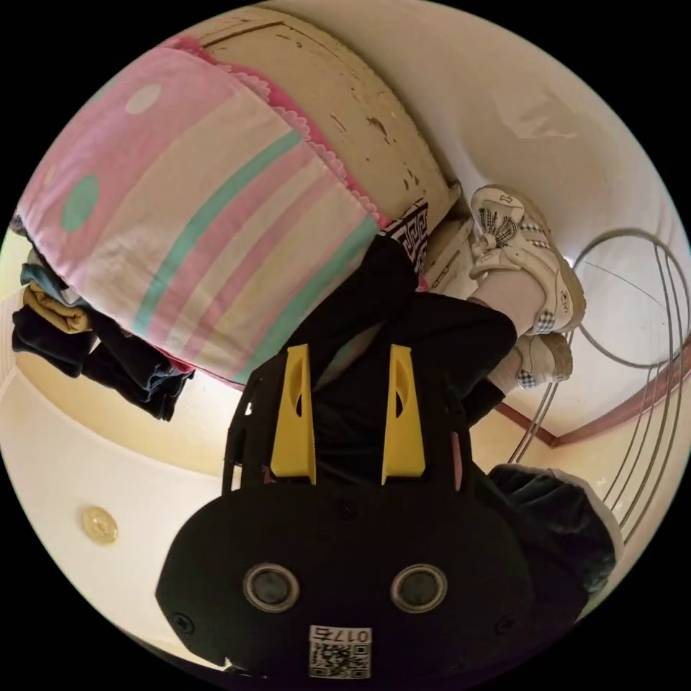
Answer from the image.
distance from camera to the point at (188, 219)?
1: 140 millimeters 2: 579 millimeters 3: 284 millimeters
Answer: 1
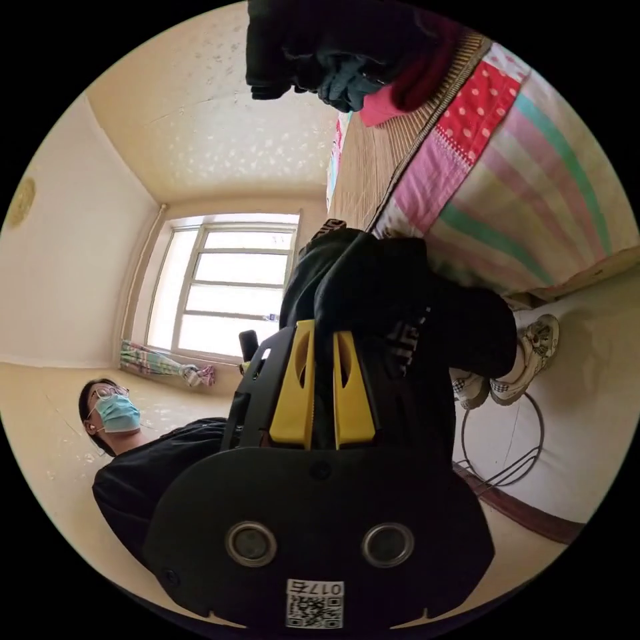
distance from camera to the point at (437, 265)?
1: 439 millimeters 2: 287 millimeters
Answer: 2
